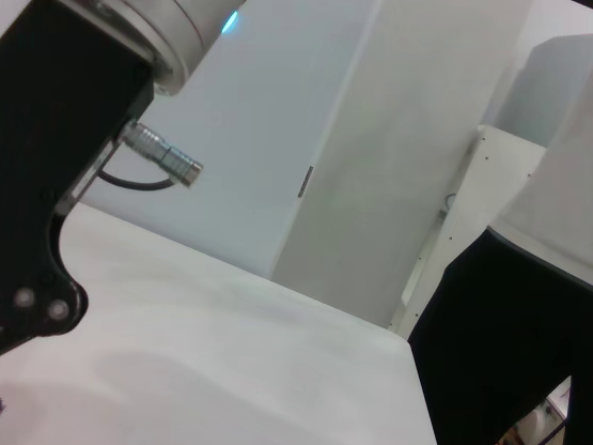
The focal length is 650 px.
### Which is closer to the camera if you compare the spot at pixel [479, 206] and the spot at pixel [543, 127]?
the spot at pixel [479, 206]

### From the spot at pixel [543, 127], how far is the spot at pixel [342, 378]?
around 94.1 inches

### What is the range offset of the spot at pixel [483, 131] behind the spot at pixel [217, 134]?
around 36.1 inches

